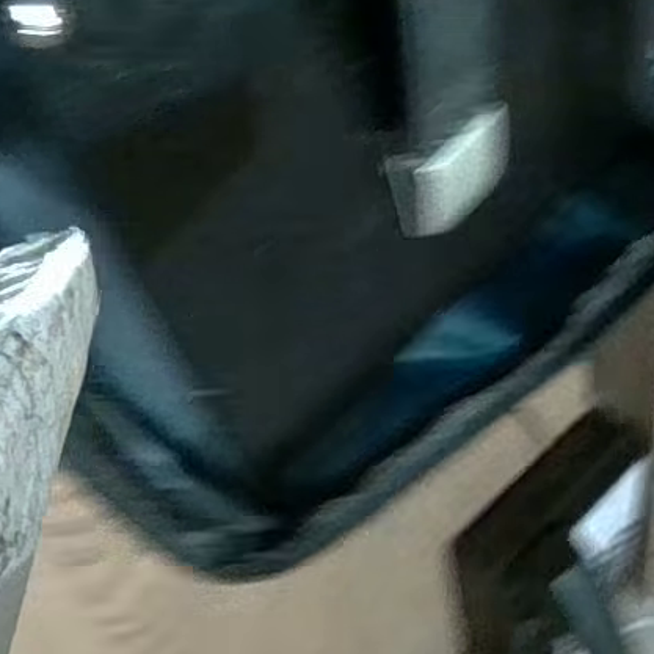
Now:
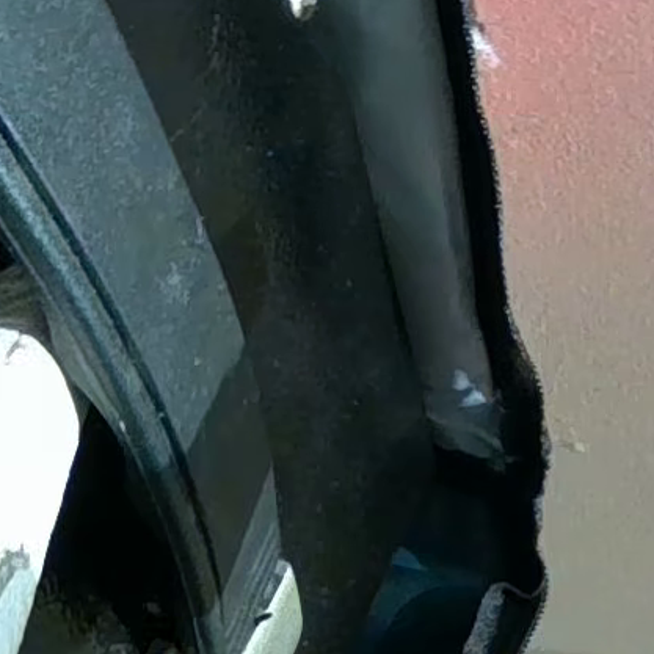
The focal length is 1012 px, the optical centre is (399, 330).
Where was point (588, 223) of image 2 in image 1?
out of view
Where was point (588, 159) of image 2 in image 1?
out of view
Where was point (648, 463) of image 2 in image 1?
out of view
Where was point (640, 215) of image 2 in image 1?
out of view
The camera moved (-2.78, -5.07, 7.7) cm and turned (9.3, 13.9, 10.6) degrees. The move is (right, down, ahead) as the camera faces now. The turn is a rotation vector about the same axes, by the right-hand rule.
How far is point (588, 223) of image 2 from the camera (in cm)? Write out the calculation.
Match in image 1: out of view, so can't triangulate
Estimated depth: about 44.7 cm
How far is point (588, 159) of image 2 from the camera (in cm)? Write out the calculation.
Match in image 1: out of view, so can't triangulate
Estimated depth: about 42.7 cm
